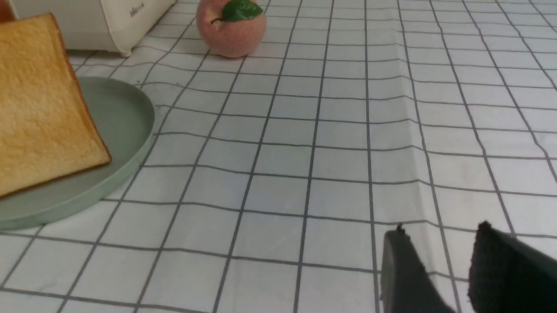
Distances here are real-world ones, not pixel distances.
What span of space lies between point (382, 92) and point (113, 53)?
0.33 m

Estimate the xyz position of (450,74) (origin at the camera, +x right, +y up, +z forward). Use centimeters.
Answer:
(17.4, 9.5, 42.1)

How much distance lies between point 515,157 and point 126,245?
30.3 cm

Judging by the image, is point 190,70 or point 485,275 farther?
point 190,70

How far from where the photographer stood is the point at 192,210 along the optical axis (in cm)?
29.0

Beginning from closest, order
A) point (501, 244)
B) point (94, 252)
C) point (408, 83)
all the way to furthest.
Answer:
point (501, 244), point (94, 252), point (408, 83)

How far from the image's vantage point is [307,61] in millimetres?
456

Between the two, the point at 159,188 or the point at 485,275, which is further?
the point at 159,188

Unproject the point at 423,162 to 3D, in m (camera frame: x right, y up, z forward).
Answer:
(0.110, 0.001, 0.319)

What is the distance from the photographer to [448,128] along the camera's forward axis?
351 mm

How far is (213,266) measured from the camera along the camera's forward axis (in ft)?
0.84

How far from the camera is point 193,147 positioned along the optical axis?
1.131ft

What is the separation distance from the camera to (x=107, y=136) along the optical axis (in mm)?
359

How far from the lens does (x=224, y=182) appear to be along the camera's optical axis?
311 mm

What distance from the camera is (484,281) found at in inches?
4.15

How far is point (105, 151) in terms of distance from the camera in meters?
0.32

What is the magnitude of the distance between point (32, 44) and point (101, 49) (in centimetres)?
17.5

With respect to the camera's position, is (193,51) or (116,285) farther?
(193,51)

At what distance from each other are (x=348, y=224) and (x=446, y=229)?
65 mm

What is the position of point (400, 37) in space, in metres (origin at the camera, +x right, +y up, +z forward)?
(0.142, 0.157, 0.493)

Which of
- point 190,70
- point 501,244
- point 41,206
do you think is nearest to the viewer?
point 501,244

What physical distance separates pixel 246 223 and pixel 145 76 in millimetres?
249

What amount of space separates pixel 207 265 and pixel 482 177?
21.4 centimetres
